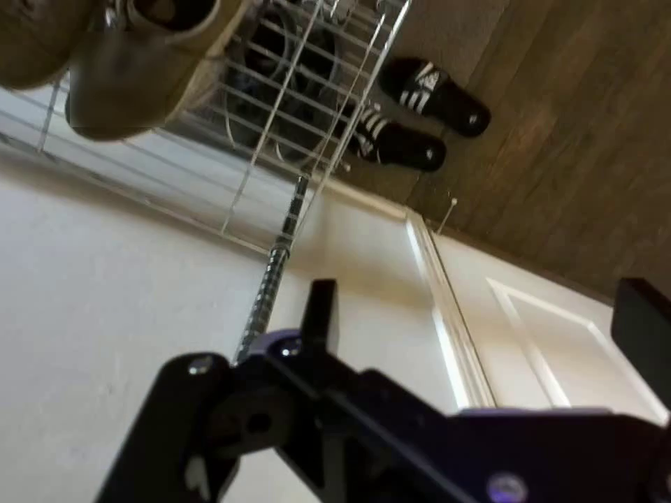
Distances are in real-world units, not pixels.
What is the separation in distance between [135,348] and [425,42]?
911mm

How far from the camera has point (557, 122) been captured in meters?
1.181

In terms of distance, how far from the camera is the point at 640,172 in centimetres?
122.3

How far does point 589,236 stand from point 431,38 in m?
0.653

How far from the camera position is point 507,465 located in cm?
7.2

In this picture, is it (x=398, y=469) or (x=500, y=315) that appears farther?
(x=500, y=315)

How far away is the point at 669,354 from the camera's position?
123mm

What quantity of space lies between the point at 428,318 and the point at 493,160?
1.853 ft

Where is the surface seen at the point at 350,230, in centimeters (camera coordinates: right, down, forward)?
(3.1, -4.1, 99.8)

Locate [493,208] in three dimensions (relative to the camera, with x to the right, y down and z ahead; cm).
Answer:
(40.0, -10.9, 126.8)

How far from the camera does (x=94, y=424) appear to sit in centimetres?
41.8

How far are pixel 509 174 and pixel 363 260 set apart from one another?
1.781ft

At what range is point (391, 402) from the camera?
0.090 meters

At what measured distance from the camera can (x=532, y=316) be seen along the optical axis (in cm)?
101.4

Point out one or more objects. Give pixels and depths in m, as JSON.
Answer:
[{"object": "wall", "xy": [73, 314], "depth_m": 0.515}]

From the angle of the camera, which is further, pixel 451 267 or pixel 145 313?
pixel 451 267

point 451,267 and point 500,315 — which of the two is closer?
point 500,315

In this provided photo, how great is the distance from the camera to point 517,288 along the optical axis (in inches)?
44.31
